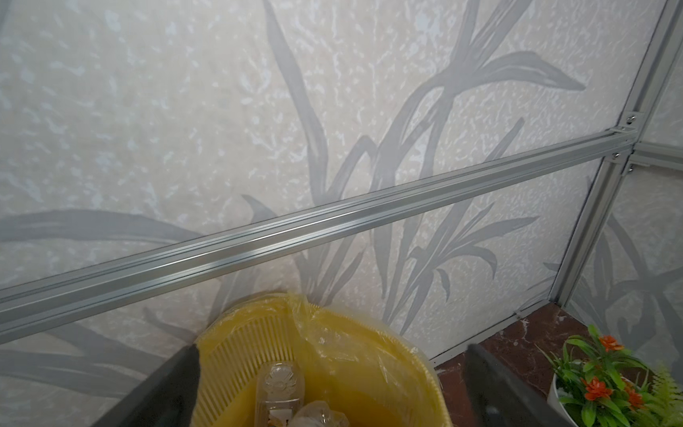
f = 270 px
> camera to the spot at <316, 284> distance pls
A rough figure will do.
I'd estimate 0.38 m.
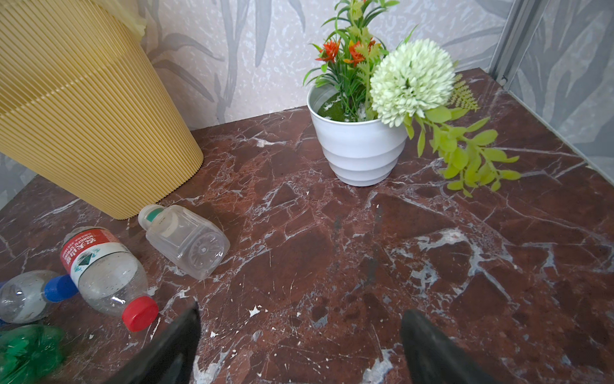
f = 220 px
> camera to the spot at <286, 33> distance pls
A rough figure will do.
I'd estimate 0.42 m.
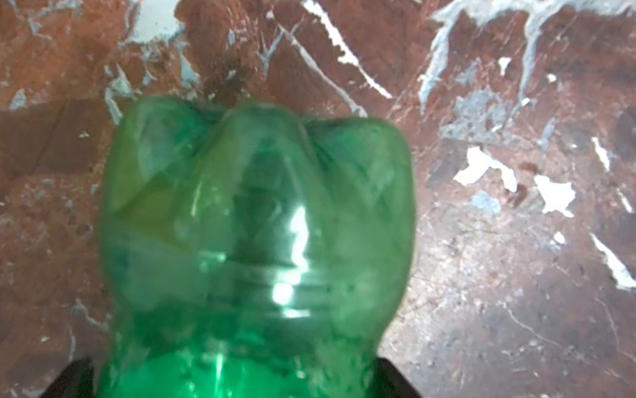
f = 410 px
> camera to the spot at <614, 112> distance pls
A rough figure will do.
I'd estimate 0.14 m.
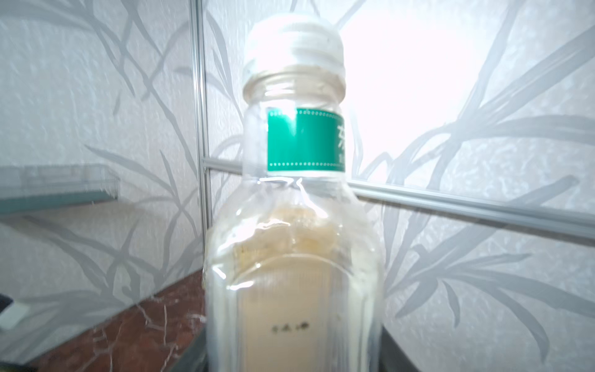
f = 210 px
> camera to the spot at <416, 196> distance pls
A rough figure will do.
I'd estimate 0.43 m.
